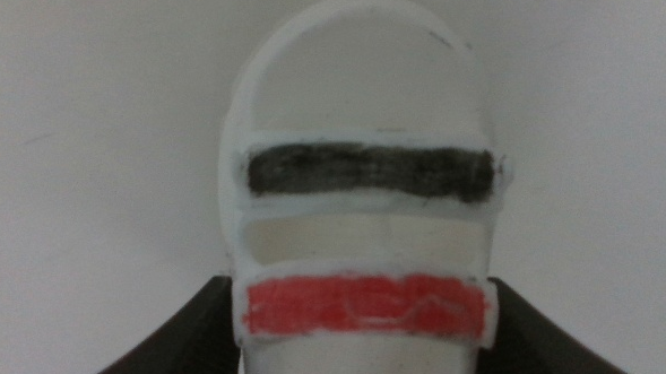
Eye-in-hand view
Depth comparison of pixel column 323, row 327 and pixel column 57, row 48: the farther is pixel column 57, row 48.
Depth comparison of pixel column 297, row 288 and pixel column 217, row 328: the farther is pixel column 217, row 328.
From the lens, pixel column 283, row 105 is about 3.5 inches away.
